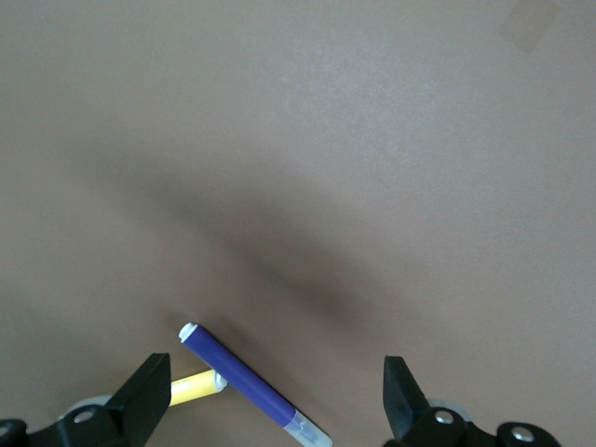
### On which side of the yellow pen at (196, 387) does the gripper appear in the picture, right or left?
Right.

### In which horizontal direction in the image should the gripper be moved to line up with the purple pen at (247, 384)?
Left.

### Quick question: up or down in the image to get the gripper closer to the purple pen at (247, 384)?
Down.

